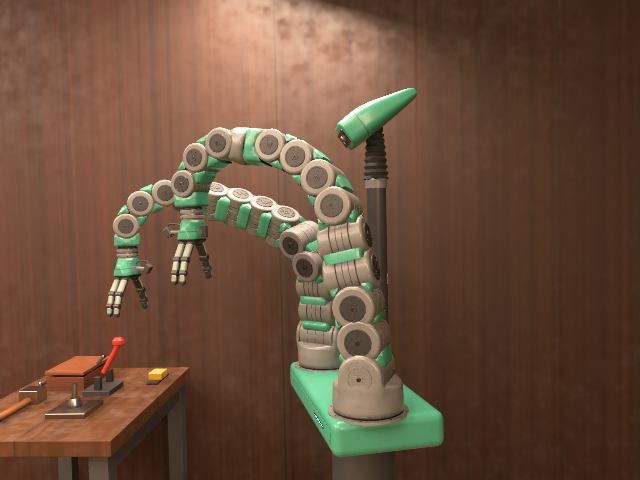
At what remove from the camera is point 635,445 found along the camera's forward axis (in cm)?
205.3

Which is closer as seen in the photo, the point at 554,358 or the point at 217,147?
the point at 217,147

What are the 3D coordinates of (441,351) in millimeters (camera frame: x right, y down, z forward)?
(438, 402, 2076)

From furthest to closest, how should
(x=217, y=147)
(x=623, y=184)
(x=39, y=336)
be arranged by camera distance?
(x=39, y=336), (x=623, y=184), (x=217, y=147)

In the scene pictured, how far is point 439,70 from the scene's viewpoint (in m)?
2.036

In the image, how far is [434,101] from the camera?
2.041m

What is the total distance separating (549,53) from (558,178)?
1.435 feet

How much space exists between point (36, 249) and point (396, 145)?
138.1 cm

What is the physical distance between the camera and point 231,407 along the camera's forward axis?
2.126 metres

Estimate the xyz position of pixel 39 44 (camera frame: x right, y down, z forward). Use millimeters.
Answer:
(-1027, -716, 2108)

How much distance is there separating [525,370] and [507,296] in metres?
0.274

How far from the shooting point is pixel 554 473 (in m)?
2.072

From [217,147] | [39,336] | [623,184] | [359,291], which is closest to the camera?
[359,291]

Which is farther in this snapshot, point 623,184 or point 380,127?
point 623,184

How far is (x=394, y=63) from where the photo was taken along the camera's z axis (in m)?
2.043

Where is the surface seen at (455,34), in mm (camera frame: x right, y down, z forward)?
(477, -724, 2028)

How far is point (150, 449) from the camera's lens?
7.049 ft

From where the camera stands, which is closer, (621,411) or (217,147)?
(217,147)

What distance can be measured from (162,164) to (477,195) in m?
1.142

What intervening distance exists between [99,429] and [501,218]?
4.758 ft

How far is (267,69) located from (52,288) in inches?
44.65

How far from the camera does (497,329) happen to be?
206.2 cm

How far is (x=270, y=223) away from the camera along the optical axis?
66.77 inches
